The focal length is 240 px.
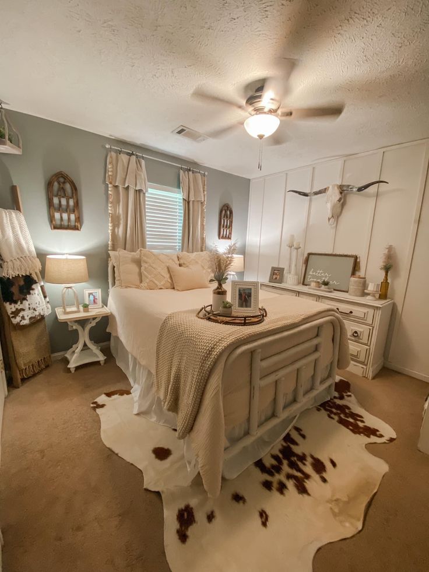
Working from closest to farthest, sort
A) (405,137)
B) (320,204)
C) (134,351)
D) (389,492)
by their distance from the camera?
1. (389,492)
2. (134,351)
3. (405,137)
4. (320,204)

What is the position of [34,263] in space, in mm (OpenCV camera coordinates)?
(-1719, -212, 2271)

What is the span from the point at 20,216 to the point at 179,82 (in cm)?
180

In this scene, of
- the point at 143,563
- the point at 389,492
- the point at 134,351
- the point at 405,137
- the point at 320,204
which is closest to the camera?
the point at 143,563

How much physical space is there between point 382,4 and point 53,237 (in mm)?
2992

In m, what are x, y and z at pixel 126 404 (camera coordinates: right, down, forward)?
(-0.75, 1.01, 2.02)

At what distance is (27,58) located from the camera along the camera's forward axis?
154 cm

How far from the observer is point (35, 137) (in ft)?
7.59

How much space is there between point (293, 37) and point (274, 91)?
0.44 meters

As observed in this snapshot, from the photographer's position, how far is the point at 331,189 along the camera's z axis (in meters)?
3.05

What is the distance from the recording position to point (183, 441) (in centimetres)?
154

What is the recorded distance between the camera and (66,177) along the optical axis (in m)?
2.51

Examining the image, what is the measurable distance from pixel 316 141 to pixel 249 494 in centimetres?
314

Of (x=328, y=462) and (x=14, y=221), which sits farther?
(x=14, y=221)

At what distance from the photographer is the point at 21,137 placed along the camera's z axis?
2244 mm

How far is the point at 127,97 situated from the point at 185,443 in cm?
261

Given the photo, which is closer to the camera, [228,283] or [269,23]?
[269,23]

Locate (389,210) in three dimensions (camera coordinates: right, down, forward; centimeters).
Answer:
(200, -86, 271)

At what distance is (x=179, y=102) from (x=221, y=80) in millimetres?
475

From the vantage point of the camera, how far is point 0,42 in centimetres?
141

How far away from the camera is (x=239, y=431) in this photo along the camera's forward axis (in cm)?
144

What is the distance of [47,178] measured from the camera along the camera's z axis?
2436 mm

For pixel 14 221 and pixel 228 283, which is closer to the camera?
pixel 14 221
